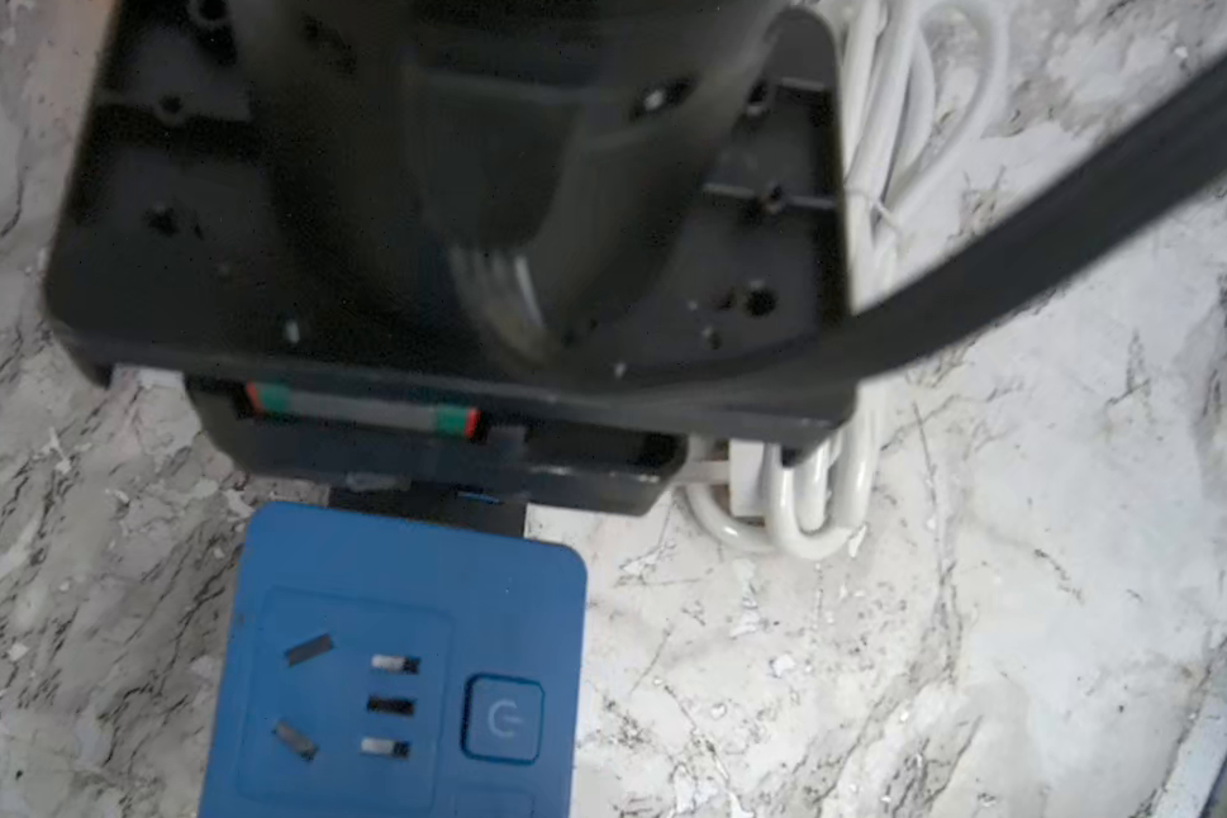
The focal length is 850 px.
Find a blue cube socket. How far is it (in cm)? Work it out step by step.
Position in the image: (398, 698)
Opposite edges: (220, 693), (574, 740)
Size in the image = √((574 - 220)² + (740 - 693)²) = 357 px
Real size ≈ 5.7 cm
Depth = focal length × real size / size in the image = 850 × 5.7 / 357 = 13.6 cm
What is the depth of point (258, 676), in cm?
13.7
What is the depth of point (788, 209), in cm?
12.1
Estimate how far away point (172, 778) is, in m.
0.224
